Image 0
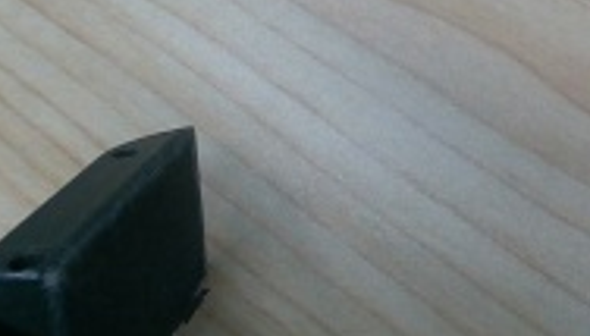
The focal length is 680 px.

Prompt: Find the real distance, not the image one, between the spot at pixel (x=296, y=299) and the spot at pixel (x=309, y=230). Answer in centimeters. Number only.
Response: 1.1

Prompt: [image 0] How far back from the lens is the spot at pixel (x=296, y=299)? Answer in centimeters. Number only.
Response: 10.1

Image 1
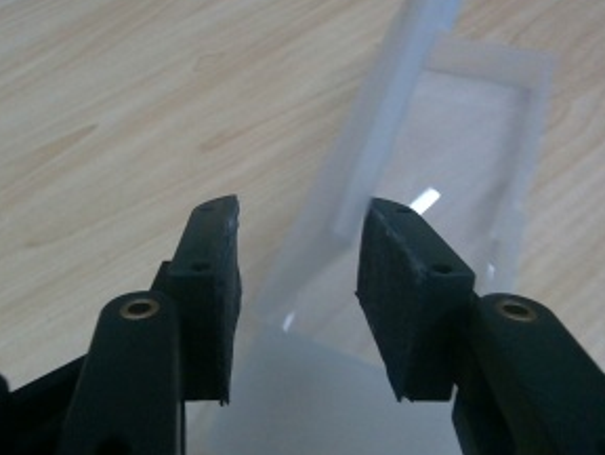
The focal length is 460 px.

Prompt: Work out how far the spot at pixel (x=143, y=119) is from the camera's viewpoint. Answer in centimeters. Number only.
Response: 23.6

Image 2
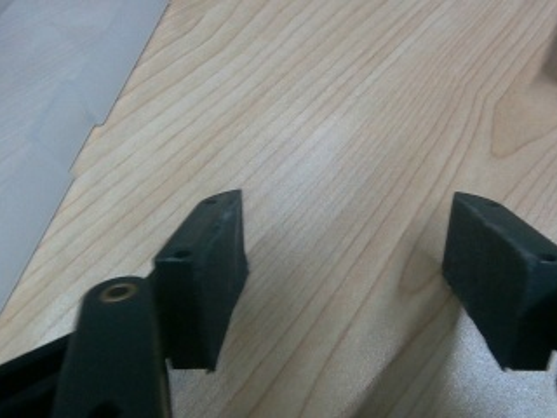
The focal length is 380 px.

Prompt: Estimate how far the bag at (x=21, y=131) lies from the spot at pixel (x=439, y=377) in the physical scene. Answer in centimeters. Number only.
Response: 15.3

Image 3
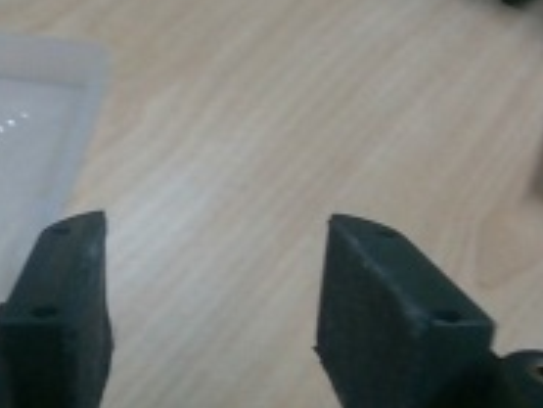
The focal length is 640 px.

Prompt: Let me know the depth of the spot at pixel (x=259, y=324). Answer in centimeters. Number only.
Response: 18.7

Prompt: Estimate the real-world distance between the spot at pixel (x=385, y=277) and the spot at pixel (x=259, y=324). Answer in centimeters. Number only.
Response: 10.6

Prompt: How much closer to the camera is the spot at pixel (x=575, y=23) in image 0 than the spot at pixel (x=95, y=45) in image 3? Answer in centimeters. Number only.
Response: 14.1

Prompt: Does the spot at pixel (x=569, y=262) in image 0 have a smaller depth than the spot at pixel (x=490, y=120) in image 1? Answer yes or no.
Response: Yes

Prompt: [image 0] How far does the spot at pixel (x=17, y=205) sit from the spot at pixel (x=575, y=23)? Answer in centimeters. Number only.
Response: 9.7

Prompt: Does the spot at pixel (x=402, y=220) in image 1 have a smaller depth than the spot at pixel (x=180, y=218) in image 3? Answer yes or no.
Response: Yes

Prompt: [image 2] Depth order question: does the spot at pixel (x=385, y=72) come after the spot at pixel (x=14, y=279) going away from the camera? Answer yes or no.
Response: Yes

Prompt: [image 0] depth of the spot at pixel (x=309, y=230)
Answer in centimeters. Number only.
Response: 10.5

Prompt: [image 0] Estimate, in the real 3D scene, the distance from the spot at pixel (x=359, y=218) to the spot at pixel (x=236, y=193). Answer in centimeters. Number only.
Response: 2.0

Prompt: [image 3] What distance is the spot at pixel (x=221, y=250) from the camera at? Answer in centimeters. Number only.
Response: 20.2

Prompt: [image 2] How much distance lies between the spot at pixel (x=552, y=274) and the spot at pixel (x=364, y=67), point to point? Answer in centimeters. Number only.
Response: 10.8

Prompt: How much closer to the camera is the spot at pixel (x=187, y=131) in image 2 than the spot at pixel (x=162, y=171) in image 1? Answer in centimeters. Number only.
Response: 8.2

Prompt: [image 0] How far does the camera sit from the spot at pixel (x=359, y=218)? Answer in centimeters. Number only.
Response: 10.5

